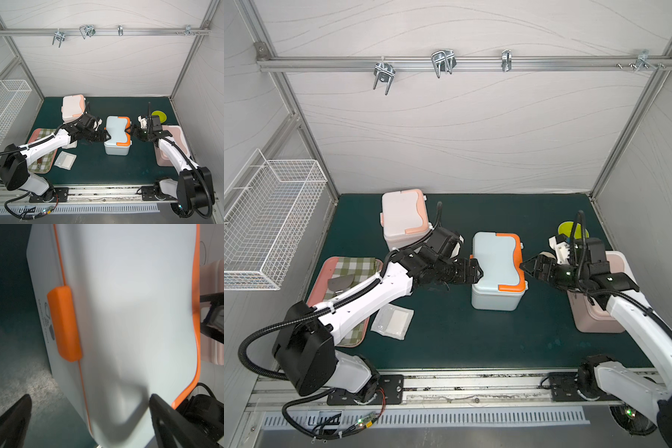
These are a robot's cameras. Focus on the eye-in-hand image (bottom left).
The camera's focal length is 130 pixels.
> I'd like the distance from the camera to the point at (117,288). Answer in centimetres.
About 7.2cm
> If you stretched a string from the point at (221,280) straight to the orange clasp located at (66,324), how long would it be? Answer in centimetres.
About 32.9cm
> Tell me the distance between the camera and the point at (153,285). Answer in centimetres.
About 9.4cm
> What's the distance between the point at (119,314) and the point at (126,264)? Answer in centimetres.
About 2.8cm
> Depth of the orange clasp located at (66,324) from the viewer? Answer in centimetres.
About 7.5cm
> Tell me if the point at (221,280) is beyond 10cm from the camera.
Yes
